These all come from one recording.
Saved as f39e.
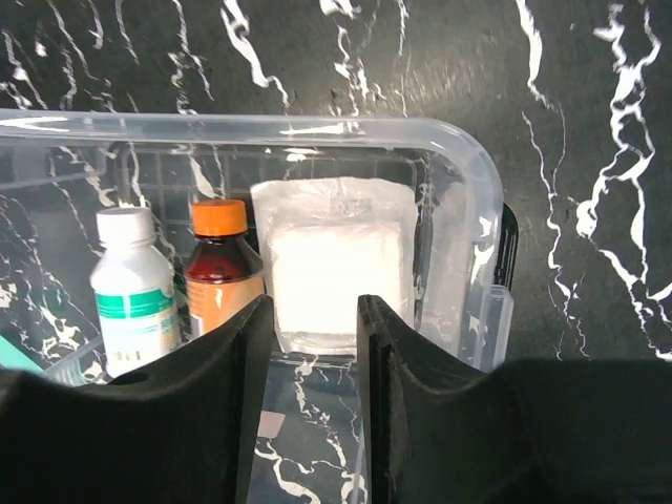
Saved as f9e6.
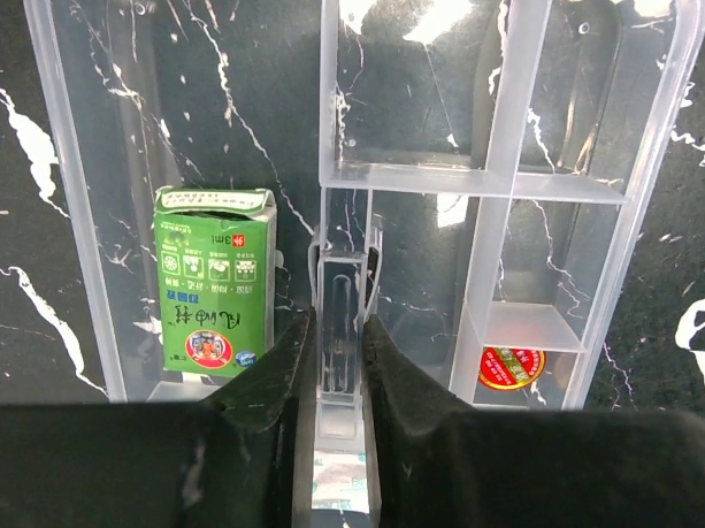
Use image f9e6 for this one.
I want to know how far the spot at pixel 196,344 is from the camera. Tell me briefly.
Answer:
I'd estimate 12.8 cm.
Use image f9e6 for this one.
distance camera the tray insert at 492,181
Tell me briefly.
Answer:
Somewhere near 13.4 cm.
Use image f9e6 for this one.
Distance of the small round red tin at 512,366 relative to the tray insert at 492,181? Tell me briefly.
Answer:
~6.7 cm
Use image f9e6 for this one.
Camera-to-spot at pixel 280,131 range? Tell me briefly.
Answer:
I'd say 13.8 cm.
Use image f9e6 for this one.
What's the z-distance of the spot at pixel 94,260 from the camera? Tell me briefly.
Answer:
The depth is 15.8 cm.
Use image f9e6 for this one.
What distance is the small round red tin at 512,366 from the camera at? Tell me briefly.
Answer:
I'd say 15.8 cm.
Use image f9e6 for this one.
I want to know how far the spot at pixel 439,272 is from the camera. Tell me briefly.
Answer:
It's 15.3 cm away.
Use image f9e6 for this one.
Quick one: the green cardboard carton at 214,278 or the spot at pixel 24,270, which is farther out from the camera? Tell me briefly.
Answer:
The farther one is the spot at pixel 24,270.
